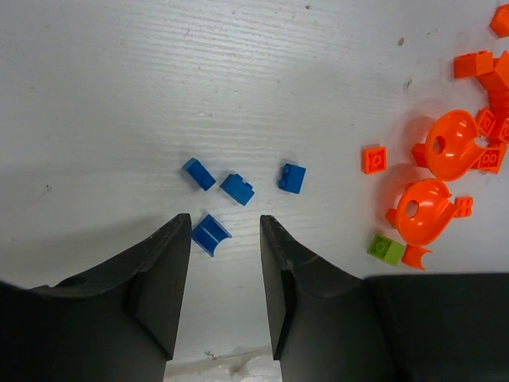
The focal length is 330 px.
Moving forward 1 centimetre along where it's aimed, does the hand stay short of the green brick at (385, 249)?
Yes

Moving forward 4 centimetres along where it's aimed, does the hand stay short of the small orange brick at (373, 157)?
Yes

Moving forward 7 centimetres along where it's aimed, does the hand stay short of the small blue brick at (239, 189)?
No

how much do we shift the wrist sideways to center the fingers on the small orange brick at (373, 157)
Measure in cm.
9.0 centimetres right, more or less.

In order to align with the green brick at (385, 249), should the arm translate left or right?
Right!

